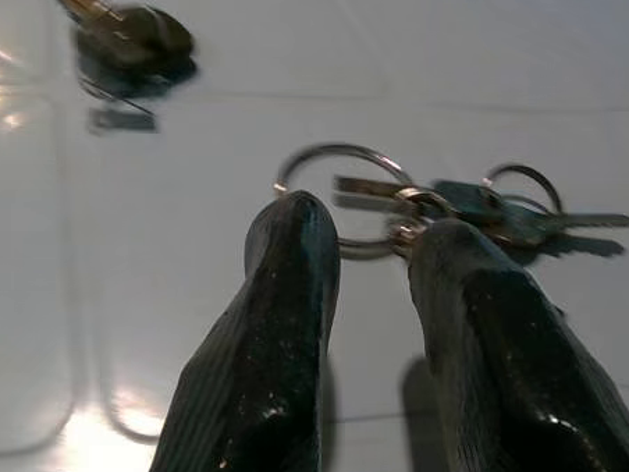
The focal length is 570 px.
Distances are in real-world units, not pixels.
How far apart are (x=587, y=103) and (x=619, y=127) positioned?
0.014 metres

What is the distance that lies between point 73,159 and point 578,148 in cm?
15.2

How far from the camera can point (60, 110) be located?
0.151m

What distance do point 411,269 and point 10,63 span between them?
0.128 metres

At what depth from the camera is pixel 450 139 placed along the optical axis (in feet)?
0.560

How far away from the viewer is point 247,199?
14.1 cm

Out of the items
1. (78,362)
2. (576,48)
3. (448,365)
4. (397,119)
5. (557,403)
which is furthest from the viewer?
(576,48)

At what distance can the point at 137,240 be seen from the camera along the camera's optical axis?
0.128 m

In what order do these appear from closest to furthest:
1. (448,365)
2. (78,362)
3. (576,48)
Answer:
(448,365) → (78,362) → (576,48)

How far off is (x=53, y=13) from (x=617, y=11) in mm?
251

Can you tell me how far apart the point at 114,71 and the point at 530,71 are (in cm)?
14.9

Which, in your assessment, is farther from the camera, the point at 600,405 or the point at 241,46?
the point at 241,46

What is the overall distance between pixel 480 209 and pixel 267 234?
0.261 feet

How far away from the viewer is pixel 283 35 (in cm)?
19.4

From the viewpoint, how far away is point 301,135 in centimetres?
16.0

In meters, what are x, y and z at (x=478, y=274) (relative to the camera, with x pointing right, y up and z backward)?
(0.022, -0.005, -0.077)

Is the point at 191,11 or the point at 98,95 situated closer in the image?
the point at 98,95

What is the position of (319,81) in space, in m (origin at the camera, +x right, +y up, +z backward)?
(0.002, 0.050, -0.180)

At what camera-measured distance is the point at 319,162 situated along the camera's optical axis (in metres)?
0.154

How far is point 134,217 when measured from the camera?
0.433 ft

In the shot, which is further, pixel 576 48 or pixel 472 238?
pixel 576 48

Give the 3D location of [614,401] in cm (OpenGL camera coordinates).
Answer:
(3.3, -1.8, -6.2)

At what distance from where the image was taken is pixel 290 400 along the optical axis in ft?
0.201
